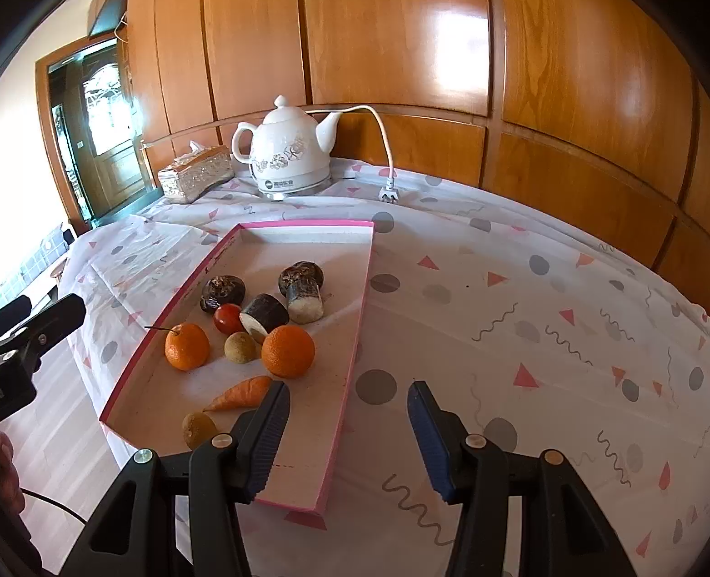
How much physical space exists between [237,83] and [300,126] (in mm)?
379

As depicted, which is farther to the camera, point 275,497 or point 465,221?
point 465,221

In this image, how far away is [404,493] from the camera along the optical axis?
0.451 ft

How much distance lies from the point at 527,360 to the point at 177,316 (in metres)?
0.343

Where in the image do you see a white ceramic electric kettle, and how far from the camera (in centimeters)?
(288, 152), 43.7 centimeters

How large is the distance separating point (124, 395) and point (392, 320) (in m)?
0.252

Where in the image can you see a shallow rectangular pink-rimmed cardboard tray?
(362,286)

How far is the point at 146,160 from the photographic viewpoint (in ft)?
3.520

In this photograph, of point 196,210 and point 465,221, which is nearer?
point 465,221

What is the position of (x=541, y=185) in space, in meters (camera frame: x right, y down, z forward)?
(0.320, -0.184, 0.380)

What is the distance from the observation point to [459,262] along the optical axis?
0.324m

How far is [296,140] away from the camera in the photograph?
433 mm

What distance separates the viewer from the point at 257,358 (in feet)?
0.712

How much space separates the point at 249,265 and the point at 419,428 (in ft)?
0.944

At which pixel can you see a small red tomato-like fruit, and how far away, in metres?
[227, 318], 0.227 metres

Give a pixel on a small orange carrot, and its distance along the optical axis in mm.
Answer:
(240, 395), 175 mm

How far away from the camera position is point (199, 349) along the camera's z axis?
0.662ft

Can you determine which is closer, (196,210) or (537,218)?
(537,218)

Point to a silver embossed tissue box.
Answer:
[195,174]

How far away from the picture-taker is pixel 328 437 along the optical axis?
166 mm

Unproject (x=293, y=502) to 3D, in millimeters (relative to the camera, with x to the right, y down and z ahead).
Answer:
(-37, 129, 131)

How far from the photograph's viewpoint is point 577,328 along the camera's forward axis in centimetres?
24.3
